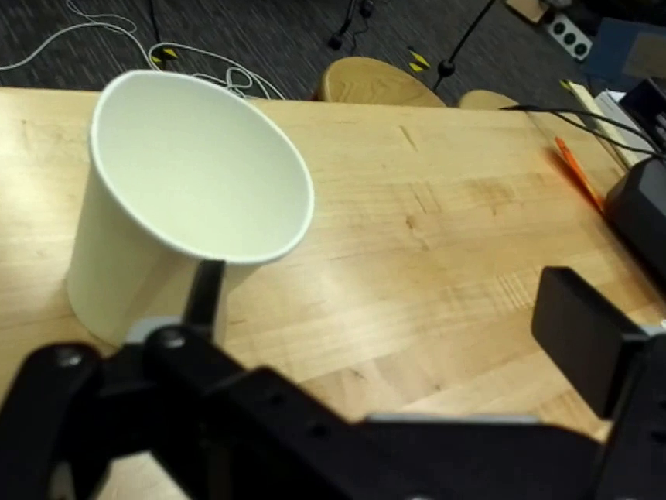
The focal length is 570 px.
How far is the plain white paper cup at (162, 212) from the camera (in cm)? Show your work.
Real span ≈ 7.3 cm
Opposite edges: (83, 200), (304, 235)
Span in the image = √((304 - 83)² + (235 - 200)²) = 224 px
Depth = focal length · real span / span in the image = 570 · 7.3 / 224 = 18.6 cm
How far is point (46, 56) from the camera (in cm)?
177.9
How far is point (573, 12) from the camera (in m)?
4.021
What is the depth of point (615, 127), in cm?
64.2
